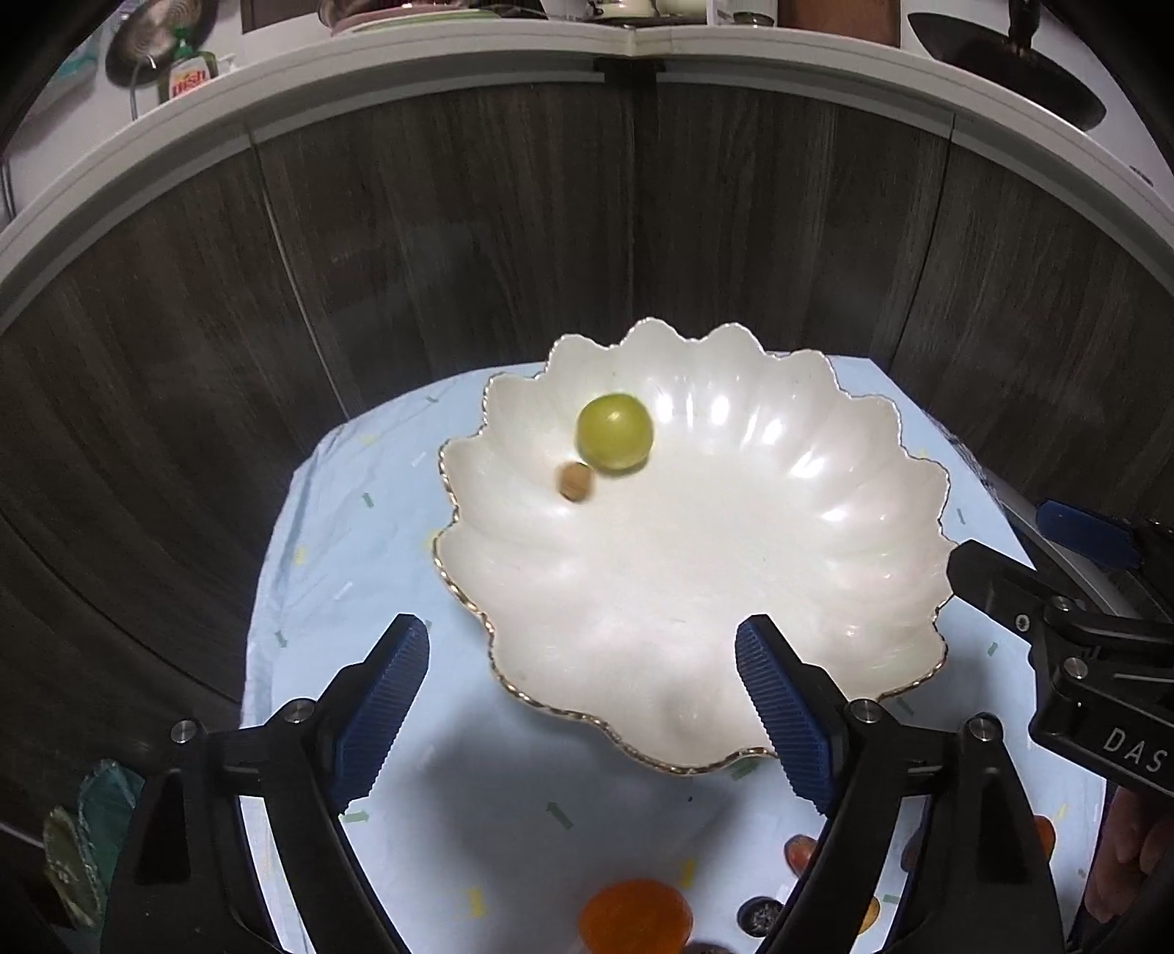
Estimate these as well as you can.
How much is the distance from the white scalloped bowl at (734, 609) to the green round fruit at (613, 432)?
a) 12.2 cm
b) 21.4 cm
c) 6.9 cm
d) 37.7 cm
a)

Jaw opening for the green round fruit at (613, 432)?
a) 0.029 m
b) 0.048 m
b)

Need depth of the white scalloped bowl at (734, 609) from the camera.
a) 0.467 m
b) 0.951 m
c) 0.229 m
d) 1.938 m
c)

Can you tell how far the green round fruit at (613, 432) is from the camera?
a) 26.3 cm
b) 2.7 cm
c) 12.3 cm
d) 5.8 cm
a)

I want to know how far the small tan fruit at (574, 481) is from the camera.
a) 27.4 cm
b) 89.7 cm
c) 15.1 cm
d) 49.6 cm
a)

